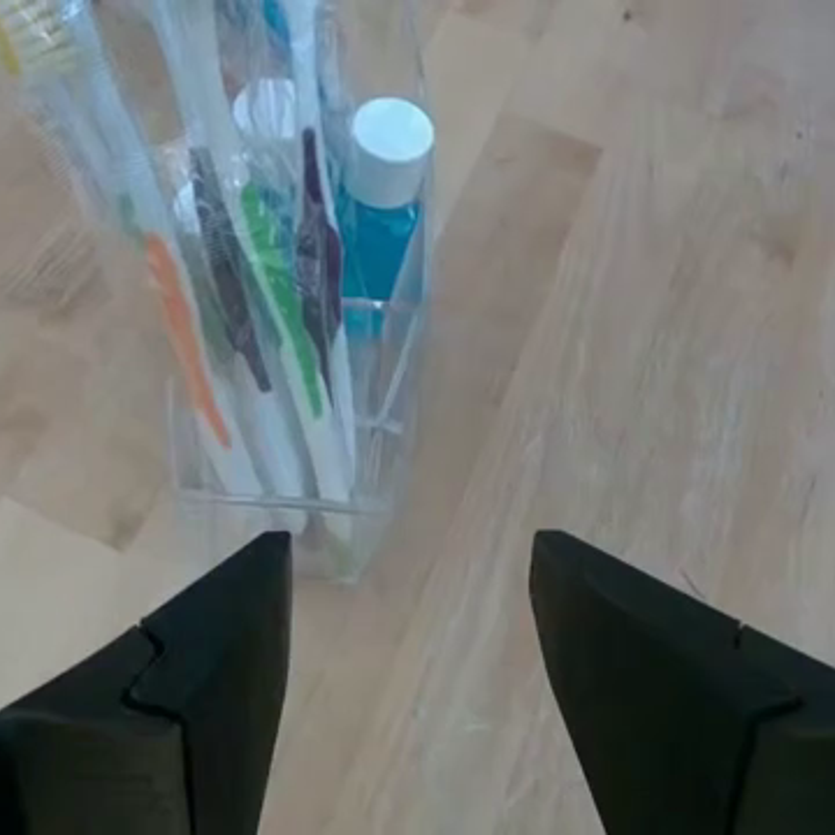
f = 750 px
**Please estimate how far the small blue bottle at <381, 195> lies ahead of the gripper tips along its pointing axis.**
12.0 cm.

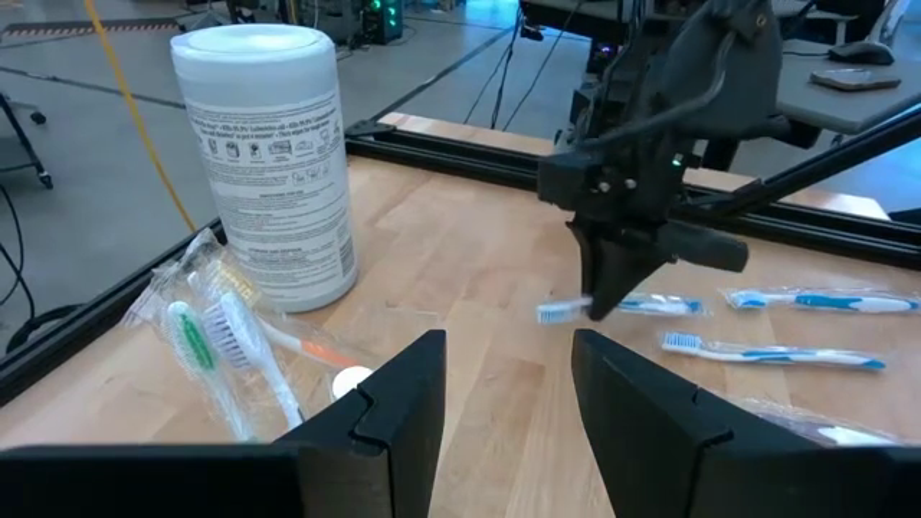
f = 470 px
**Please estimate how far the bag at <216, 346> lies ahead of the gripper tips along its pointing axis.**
5.5 cm.

